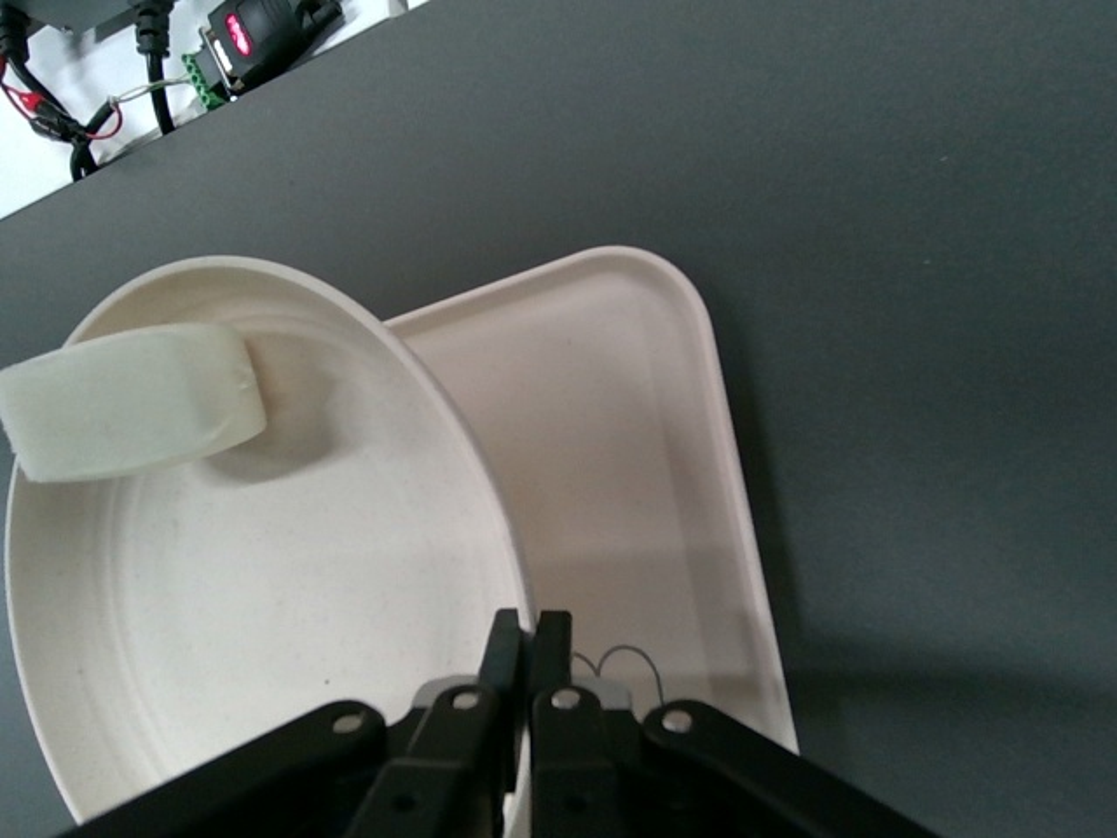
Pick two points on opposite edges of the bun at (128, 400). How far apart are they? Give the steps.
True size: about 3.9 cm
Edges: (112, 334), (146, 469)
Size in pixels = sqrt((146 - 112)^2 + (469 - 334)^2) = 139 px
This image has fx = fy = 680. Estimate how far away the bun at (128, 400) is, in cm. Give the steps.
Depth = focal length * true size / size in pixels = 680 * 3.9 / 139 = 19.1 cm
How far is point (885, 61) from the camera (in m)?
0.19
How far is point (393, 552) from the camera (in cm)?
19.2
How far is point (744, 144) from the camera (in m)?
0.21
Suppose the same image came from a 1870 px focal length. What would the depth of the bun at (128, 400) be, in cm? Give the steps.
Depth = focal length * true size / size in pixels = 1870 * 3.9 / 139 = 52.5 cm
